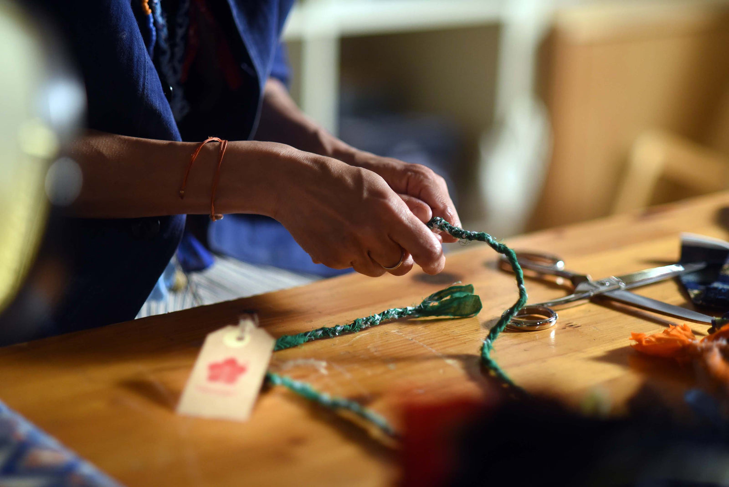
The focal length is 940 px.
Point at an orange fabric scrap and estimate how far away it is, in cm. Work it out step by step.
Pixel: (666, 342)
Opposite edges: (633, 345), (697, 341)
Span in the image = √((697 - 633)² + (345 - 341)²) = 64 px
Real span ≈ 4.5 cm
Distance = focal length × real span / span in the image = 940 × 4.5 / 64 = 66.1 cm
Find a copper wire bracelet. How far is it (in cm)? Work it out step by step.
Pixel: (217, 173)
Opposite edges: (209, 137), (210, 219)
Span in the image = √((210 - 209)² + (219 - 137)²) = 82 px
Real span ≈ 6.3 cm
Distance = focal length × real span / span in the image = 940 × 6.3 / 82 = 72.2 cm
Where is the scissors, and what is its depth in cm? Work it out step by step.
Pixel: (595, 289)
Opposite edges: (500, 266), (714, 318)
Span in the image = √((714 - 500)² + (318 - 266)²) = 220 px
Real span ≈ 17.6 cm
Distance = focal length × real span / span in the image = 940 × 17.6 / 220 = 75.2 cm
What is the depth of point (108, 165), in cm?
70.9
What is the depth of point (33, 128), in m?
0.761
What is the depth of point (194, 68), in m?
0.879
